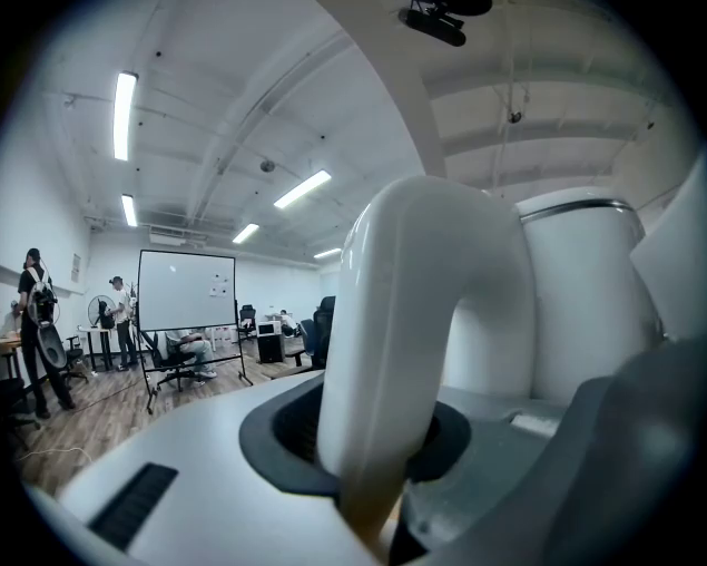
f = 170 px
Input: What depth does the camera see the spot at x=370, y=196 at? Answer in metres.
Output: 4.14 metres
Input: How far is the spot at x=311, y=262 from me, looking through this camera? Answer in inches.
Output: 244 inches
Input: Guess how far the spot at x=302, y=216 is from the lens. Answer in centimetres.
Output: 480 centimetres
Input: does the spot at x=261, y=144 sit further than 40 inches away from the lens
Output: yep
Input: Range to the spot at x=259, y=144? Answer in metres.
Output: 2.10 metres
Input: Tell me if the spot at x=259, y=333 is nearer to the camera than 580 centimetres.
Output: yep
